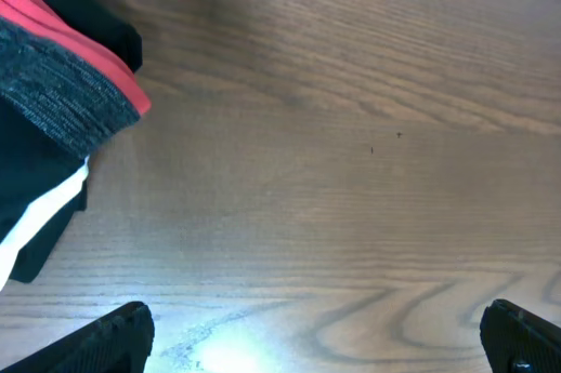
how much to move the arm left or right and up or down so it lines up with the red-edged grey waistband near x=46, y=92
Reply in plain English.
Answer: In its own frame, the gripper should go toward the red-edged grey waistband near x=46, y=92 by 4.6 inches to the left and 1.8 inches up.
